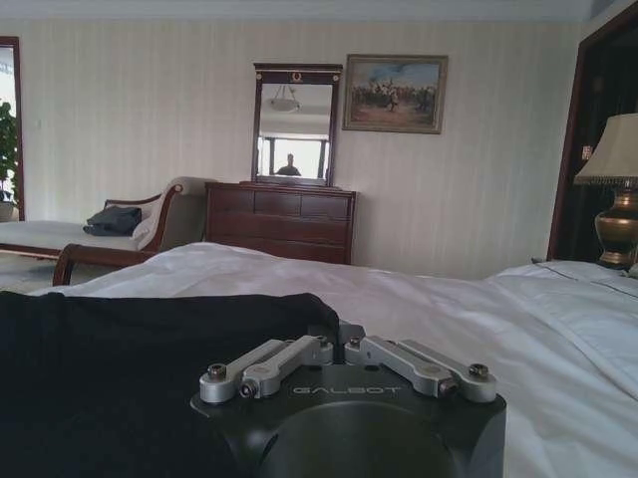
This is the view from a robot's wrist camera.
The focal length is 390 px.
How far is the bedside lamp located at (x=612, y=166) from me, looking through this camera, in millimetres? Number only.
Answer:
1781
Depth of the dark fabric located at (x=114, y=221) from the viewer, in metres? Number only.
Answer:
3.100
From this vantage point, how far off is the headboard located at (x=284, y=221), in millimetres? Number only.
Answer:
2965
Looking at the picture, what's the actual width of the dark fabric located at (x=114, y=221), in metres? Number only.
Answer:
0.245
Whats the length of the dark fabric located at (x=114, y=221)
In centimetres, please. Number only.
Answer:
42.3
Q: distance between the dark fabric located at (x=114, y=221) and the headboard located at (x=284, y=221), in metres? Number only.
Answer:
1.380
